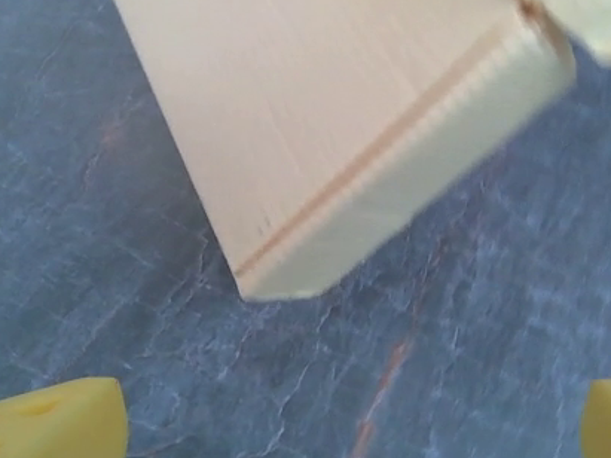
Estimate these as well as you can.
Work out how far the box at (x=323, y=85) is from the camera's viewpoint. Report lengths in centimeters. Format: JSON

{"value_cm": 15.0}

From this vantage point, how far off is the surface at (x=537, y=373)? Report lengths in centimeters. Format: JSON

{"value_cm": 22.5}

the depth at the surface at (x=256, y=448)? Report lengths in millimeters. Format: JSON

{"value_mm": 215}

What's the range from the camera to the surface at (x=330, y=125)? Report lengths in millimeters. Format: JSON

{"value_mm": 147}

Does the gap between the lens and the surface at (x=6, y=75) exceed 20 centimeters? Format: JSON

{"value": true}

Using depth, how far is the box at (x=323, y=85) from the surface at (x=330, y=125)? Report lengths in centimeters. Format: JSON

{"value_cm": 1.2}

